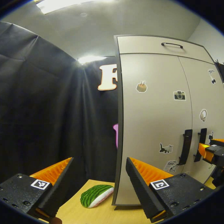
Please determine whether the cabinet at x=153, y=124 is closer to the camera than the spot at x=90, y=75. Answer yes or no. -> yes
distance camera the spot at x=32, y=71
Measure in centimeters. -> I'd say 40.5 cm.
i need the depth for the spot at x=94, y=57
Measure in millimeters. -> It's about 1032 mm away.
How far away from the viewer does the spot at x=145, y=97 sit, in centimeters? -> 32.5 cm or so.
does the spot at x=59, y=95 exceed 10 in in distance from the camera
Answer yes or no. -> yes
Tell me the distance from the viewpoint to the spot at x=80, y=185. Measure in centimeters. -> About 76.3 cm from the camera.
